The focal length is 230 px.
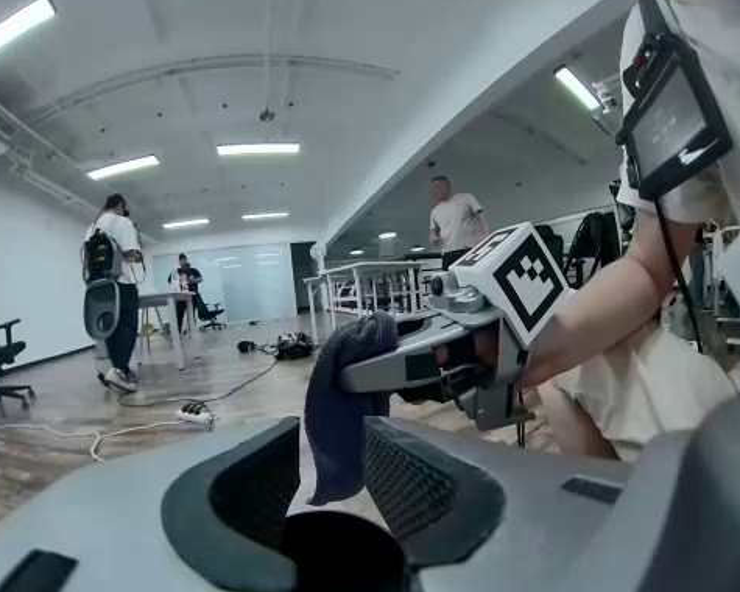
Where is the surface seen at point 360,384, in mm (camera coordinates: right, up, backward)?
(-5, -60, -153)

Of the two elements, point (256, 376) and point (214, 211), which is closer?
point (256, 376)

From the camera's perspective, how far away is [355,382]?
6.01 inches

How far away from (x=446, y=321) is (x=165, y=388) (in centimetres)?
202.8

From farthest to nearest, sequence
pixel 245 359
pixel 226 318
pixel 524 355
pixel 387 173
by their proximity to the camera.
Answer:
1. pixel 226 318
2. pixel 387 173
3. pixel 245 359
4. pixel 524 355

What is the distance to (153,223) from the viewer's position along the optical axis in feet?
14.49

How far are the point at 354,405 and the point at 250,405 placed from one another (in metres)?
1.30

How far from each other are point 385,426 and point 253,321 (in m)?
5.50

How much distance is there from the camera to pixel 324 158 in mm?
4157

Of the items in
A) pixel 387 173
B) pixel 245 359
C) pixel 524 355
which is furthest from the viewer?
pixel 387 173

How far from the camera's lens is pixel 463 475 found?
54 mm

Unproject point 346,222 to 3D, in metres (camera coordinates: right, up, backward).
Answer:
(-0.477, 1.598, -4.930)

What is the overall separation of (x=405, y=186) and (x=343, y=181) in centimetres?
134.3

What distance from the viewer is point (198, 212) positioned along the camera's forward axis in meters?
4.81

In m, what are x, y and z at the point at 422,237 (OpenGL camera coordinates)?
(1.354, 1.475, -5.923)

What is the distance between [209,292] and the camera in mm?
4705

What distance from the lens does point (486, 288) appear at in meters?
0.15

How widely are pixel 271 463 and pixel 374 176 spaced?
4125mm

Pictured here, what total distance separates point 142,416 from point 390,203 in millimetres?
5349

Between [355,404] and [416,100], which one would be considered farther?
[416,100]

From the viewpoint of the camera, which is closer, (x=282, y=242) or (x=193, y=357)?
(x=193, y=357)

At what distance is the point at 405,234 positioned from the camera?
575.6cm

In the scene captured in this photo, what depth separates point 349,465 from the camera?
0.15 meters
